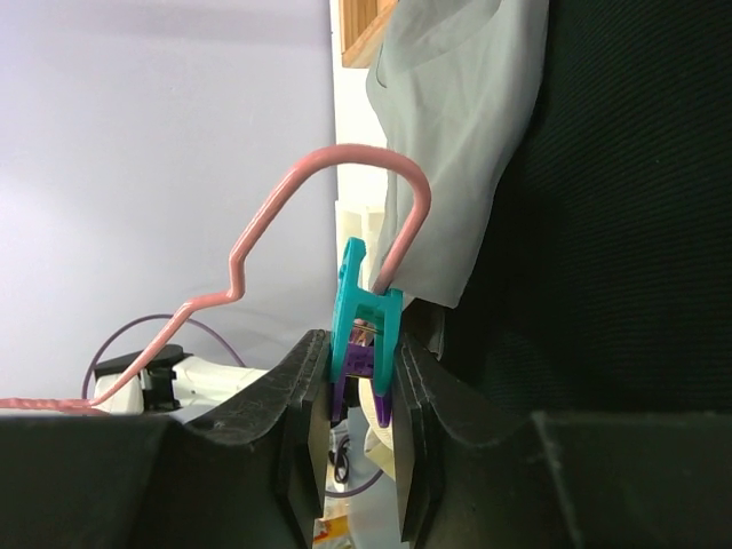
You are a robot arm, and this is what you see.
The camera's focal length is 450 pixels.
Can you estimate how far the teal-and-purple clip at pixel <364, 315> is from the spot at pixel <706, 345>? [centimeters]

That's roughly 8.2 cm.

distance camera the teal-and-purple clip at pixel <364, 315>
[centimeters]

It's roughly 13.2 cm from the lens.

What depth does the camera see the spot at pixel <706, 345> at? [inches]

Estimated at 3.8 in.

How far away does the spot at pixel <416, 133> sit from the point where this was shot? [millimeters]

The depth is 183 mm.

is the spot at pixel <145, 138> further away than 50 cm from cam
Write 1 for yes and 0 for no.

1

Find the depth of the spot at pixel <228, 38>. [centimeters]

Roughly 78.3 cm.

